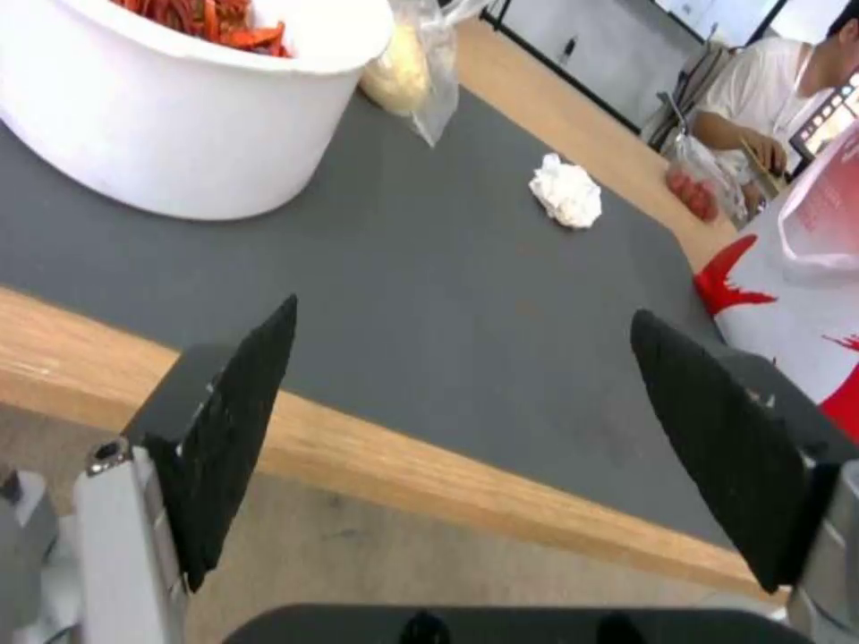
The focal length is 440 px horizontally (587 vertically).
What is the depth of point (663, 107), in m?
2.292
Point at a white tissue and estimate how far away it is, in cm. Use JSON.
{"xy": [565, 189], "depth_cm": 44.6}
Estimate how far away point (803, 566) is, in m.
0.079
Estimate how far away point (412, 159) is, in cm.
39.0
